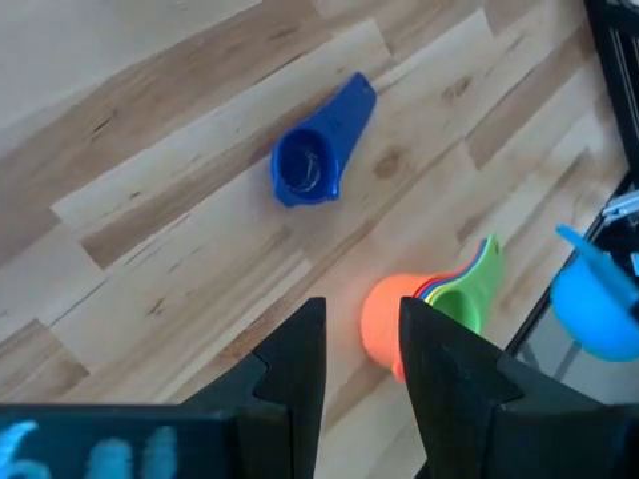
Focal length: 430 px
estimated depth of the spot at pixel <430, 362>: 8.2 cm
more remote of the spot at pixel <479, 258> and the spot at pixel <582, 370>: the spot at pixel <582, 370>
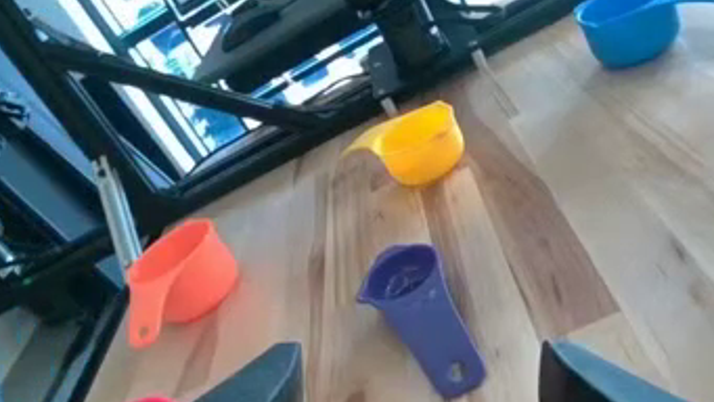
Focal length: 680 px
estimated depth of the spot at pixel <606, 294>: 34.9 cm
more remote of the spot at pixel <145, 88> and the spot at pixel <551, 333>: the spot at pixel <145, 88>
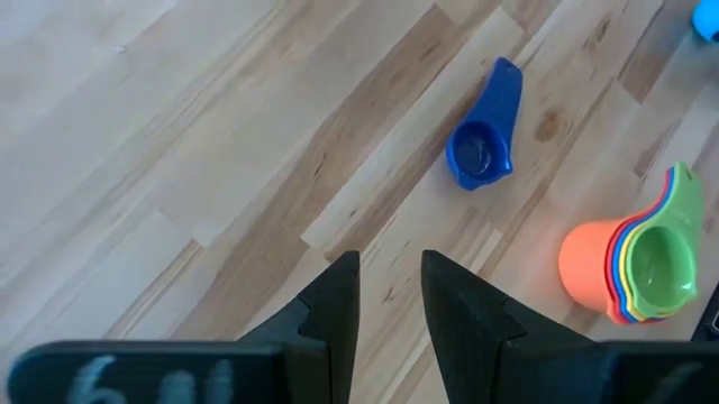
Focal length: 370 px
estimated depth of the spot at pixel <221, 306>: 25.2 cm
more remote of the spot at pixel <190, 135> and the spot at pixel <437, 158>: the spot at pixel <437, 158>
